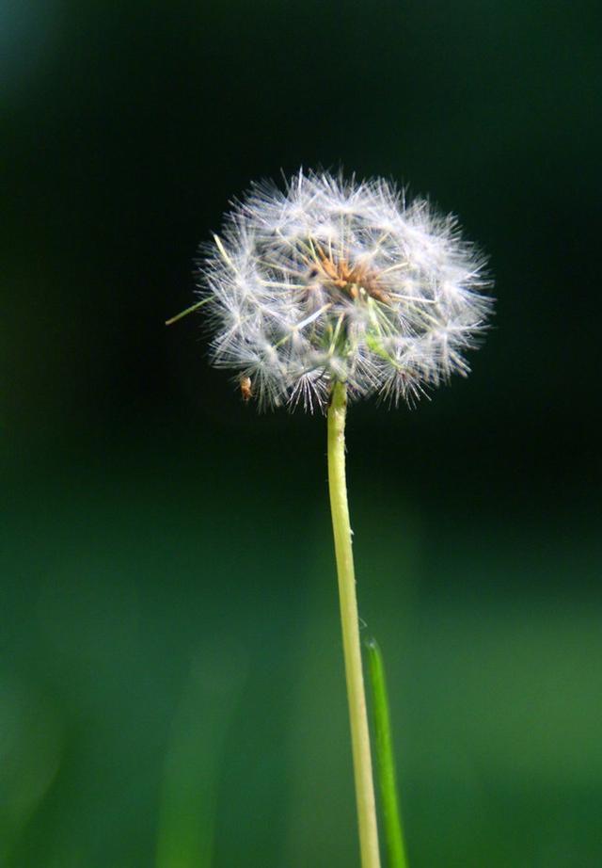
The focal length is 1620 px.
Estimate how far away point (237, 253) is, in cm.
25.3
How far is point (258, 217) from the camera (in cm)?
26.1
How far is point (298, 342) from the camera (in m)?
0.223
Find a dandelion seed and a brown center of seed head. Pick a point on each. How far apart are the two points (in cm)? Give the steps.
Dandelion seed: at (340, 292), depth ≈ 22.3 cm
Brown center of seed head: at (348, 277), depth ≈ 22.3 cm
Difference across the image ≈ 0.2 cm
Depth difference = 22.3 - 22.3 = 0.0 cm
Total distance = sqrt(difference across the image^2 + depth difference^2) = sqrt(0.2^2 + 0.0^2) = 0.2 cm
